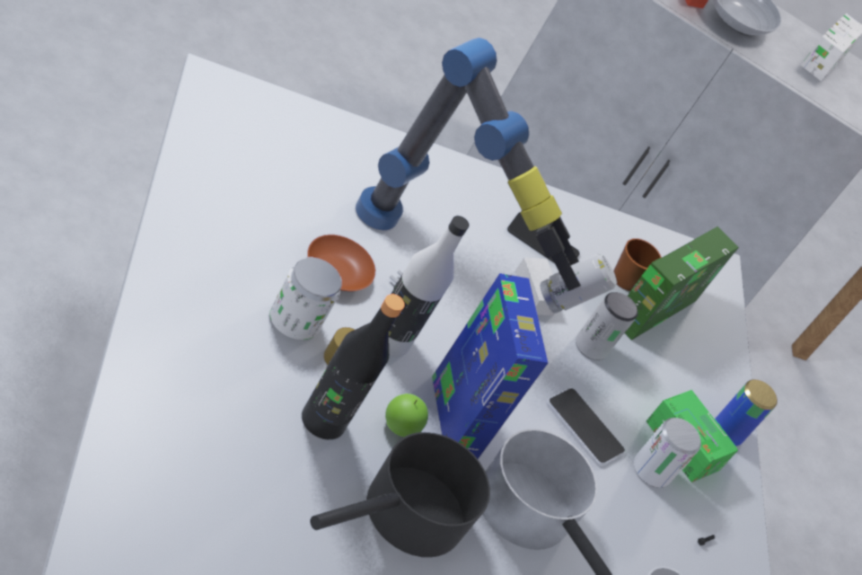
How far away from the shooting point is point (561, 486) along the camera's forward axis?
2.69 m

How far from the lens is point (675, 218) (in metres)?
4.22

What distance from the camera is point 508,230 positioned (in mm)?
3069

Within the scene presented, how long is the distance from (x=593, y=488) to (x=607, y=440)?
0.697ft

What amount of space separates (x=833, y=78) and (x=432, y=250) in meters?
1.76

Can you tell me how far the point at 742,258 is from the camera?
4205 mm

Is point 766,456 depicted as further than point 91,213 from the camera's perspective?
Yes

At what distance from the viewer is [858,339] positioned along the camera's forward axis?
474.5cm

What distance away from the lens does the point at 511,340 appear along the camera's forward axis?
98.05 inches

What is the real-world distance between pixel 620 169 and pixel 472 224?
1236 mm

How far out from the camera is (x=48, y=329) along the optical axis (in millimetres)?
3595

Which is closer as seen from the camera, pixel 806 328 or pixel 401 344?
pixel 401 344

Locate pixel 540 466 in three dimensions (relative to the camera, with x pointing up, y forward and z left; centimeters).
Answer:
(-29.5, 269.7, -18.0)

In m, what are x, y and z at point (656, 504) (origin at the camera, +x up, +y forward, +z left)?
(-0.367, 2.770, -0.383)

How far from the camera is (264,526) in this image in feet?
7.94

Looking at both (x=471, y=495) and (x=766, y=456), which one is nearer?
(x=471, y=495)

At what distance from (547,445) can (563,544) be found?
161 millimetres
